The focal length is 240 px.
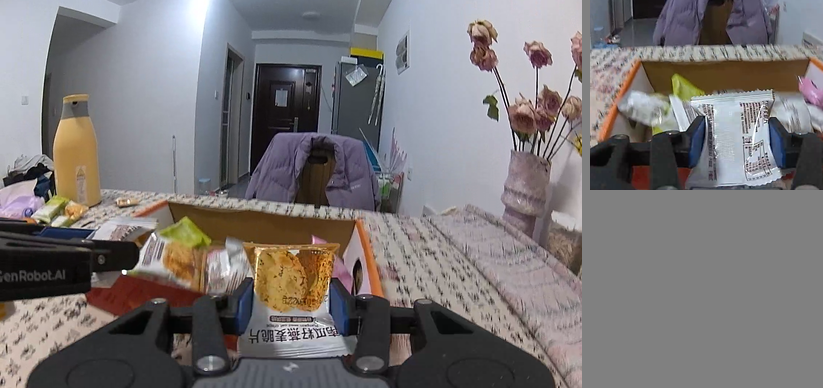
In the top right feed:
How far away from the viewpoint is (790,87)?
451 mm

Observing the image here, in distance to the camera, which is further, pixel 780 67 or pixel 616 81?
pixel 616 81

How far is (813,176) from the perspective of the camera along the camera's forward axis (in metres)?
0.07

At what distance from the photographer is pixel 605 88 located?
1.505ft

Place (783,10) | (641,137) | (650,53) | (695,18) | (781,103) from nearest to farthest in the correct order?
(781,103) < (641,137) < (650,53) < (695,18) < (783,10)

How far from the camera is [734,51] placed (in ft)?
2.21

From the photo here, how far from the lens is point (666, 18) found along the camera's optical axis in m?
1.19

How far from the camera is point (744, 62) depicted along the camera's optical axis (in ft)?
1.38

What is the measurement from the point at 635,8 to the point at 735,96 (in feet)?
15.58

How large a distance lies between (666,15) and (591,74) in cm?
76.1

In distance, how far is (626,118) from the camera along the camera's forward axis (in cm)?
28.8

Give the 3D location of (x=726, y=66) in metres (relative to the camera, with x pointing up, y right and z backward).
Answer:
(0.050, 0.035, -0.422)

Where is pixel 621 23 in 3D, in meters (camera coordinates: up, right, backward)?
(1.162, -1.478, -3.786)

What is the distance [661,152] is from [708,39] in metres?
1.20

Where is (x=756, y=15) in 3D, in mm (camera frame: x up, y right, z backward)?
(410, 259, -1186)

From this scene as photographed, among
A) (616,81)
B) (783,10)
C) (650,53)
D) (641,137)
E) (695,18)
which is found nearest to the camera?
(641,137)

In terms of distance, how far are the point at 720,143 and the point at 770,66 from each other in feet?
1.02

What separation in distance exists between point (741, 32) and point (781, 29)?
3.040 ft

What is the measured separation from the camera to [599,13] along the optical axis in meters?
2.76

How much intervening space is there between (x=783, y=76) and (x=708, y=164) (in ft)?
1.11

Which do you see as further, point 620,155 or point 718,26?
point 718,26

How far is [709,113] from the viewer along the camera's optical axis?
0.16 m

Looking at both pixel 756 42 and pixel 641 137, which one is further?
pixel 756 42
